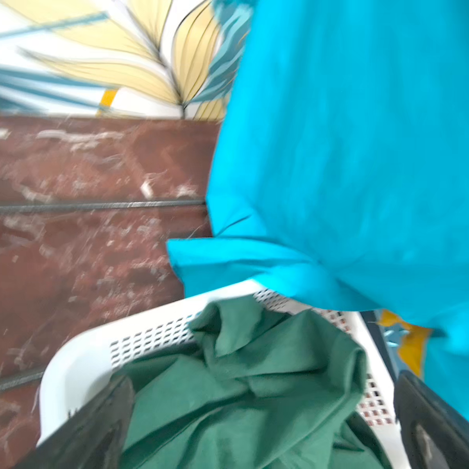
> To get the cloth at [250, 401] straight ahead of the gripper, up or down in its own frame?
down
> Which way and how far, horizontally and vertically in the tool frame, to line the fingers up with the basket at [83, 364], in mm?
158 to the left and 110 down
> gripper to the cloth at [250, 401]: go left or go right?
left
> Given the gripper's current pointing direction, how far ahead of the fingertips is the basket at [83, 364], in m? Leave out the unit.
0.094
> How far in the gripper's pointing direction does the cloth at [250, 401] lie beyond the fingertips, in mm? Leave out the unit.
105
